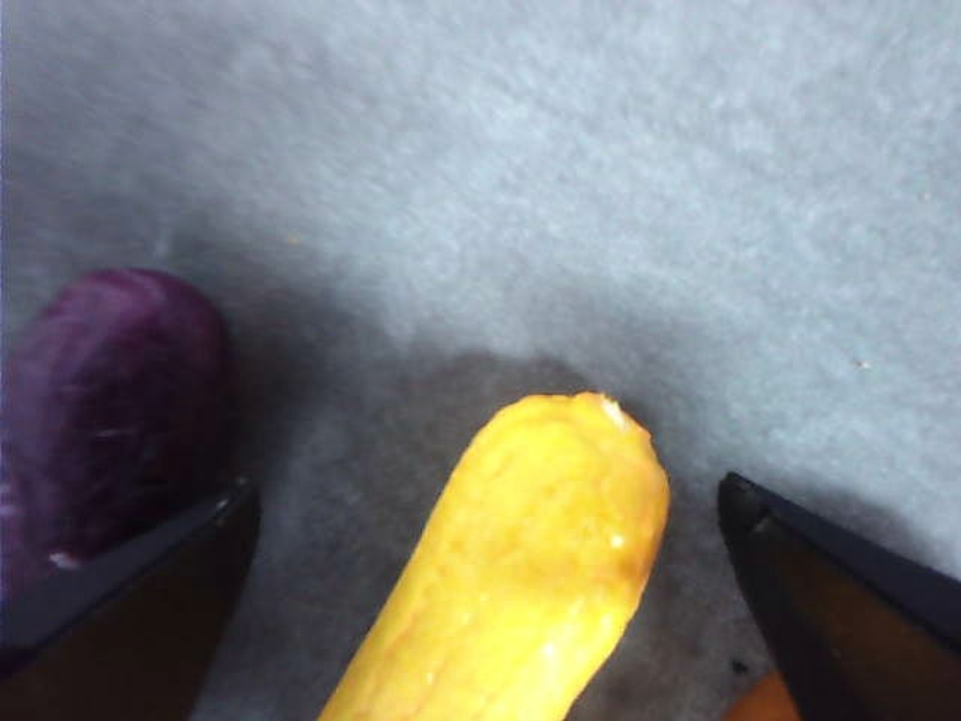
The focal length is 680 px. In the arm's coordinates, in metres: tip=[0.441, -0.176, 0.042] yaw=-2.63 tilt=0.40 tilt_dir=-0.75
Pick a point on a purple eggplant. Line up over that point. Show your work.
Purple eggplant: pixel (107, 404)
Going straight down, the gripper lands at: (491, 499)
Error right in the image ≈ -0.071 m
Error up in the image ≈ 0.019 m
Image right, in the arm's axes = (cos(yaw), sin(yaw)) = (cos(-2.63), sin(-2.63)) = (-0.872, -0.490)
Image up, in the arm's axes = (-sin(yaw), cos(yaw)) = (0.490, -0.872)
Move = error right × image right + error up × image up = -0.071 × (-0.872, -0.490) + 0.019 × (0.490, -0.872) = (0.071, 0.018) m
Goal = tip + move = (0.441, -0.176) + (0.071, 0.018) = (0.512, -0.158) m
Length of the move = √(0.071² + 0.018²) = 0.073 m
Lined up before the move (within 0.02 m)? 0.073 ≥ 0.02, so no
